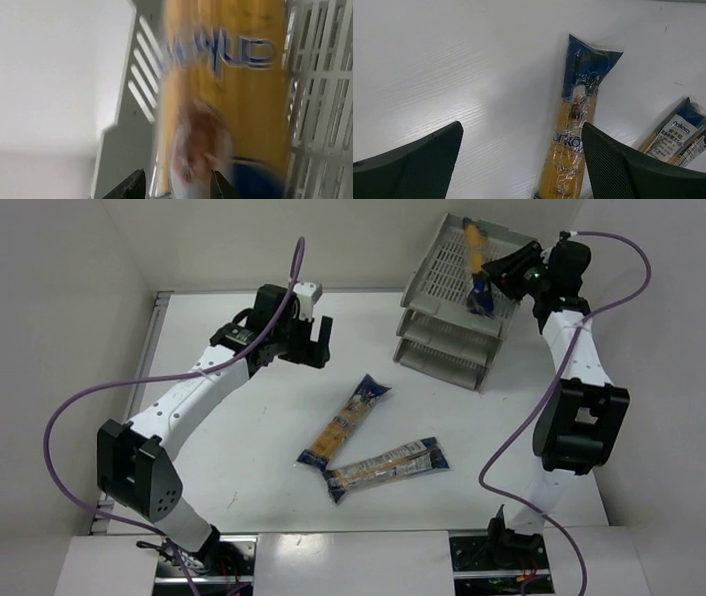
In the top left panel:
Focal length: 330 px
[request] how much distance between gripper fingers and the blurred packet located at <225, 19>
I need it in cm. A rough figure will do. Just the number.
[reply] 9
